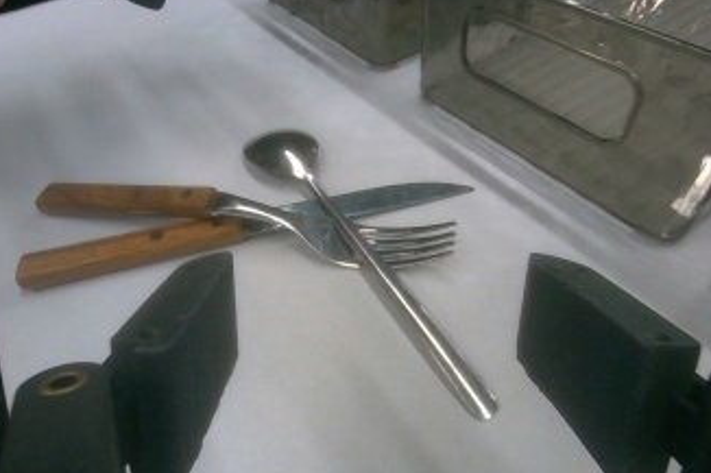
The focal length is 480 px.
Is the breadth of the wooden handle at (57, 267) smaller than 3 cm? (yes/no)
Yes
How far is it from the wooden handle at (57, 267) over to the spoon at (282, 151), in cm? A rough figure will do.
12 cm
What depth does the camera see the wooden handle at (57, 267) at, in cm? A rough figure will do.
20 cm
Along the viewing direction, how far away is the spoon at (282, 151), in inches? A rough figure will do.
10 in
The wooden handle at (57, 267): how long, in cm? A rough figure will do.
10 cm
